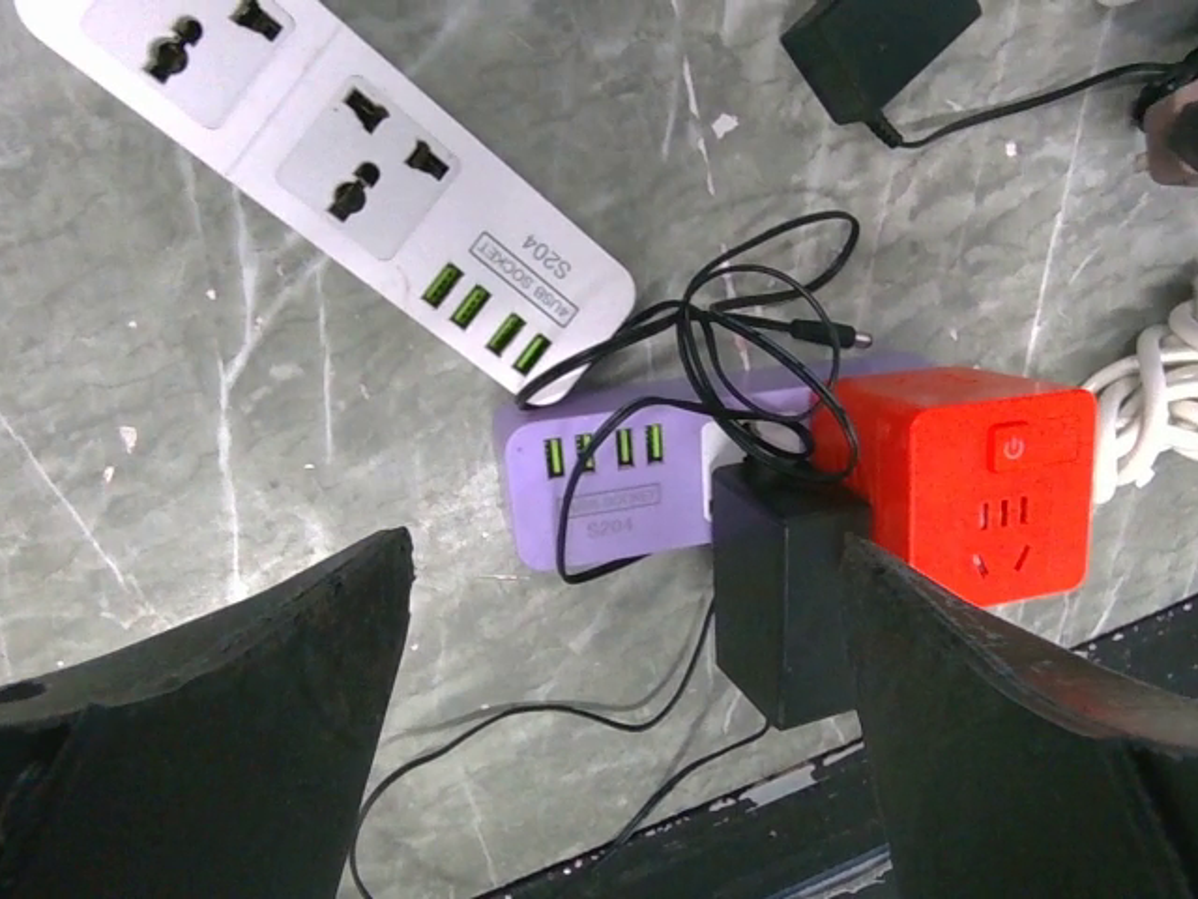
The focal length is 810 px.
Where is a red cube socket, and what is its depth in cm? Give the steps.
Location: (976, 439)
Edge pixels: (852, 486), (1092, 486)
Size in the image = 1092 - 852 = 240 px
Physical size ≈ 6.7 cm
Distance = focal length · physical size / size in the image = 810 · 6.7 / 240 = 22.6 cm
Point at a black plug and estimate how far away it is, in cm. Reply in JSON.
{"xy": [865, 42], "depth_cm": 24.0}
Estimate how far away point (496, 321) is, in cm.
22.8
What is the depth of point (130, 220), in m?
0.222
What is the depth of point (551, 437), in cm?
24.1
